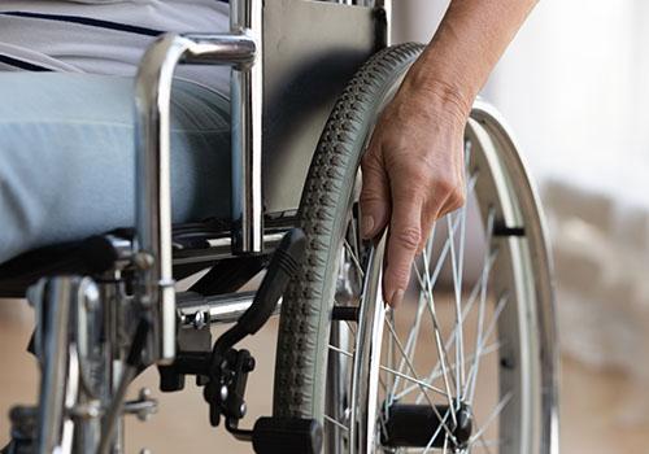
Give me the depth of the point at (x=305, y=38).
The point at (x=305, y=38) lies at roughly 163 centimetres from the camera.
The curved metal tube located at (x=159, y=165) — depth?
Seen from the camera, the curved metal tube located at (x=159, y=165) lies at a depth of 135 centimetres.
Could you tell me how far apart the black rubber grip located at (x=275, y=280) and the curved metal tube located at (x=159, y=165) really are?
The distance of the black rubber grip located at (x=275, y=280) from the curved metal tube located at (x=159, y=165) is about 15 centimetres.
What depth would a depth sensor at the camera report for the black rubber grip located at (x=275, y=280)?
The distance from the camera to the black rubber grip located at (x=275, y=280) comes out to 146 centimetres.
